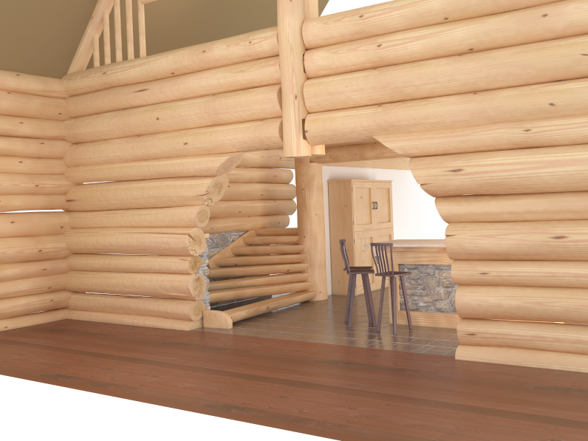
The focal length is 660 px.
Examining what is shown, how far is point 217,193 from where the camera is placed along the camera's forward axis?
10.6m

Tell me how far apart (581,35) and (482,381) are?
391cm

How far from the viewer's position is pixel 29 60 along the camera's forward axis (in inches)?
454

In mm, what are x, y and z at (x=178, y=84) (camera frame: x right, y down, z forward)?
(-1834, -2161, 10482)

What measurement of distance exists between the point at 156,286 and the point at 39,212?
2.88 metres

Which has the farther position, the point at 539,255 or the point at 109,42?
the point at 109,42

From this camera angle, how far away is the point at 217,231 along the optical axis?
1287cm

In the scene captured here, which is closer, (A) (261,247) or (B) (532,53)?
(B) (532,53)

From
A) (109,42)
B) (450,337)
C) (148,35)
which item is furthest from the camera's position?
(148,35)

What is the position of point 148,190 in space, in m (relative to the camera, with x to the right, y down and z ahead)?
(-2.42, -0.49, 11.00)

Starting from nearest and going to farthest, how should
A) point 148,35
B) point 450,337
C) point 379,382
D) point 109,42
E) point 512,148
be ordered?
point 379,382 → point 512,148 → point 450,337 → point 109,42 → point 148,35

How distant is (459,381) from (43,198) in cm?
831

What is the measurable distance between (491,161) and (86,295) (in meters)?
7.88

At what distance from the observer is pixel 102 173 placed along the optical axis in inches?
459

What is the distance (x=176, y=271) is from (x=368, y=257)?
16.0ft

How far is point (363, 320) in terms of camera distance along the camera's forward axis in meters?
10.6

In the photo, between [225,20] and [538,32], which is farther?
[225,20]

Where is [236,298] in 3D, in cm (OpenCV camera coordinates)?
(-102, 137, 1162)

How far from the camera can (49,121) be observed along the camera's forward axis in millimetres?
11966

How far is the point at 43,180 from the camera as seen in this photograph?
38.8 ft

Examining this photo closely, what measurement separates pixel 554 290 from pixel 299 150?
3818 millimetres

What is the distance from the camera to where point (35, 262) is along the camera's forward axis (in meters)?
11.8

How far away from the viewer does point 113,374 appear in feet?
25.8
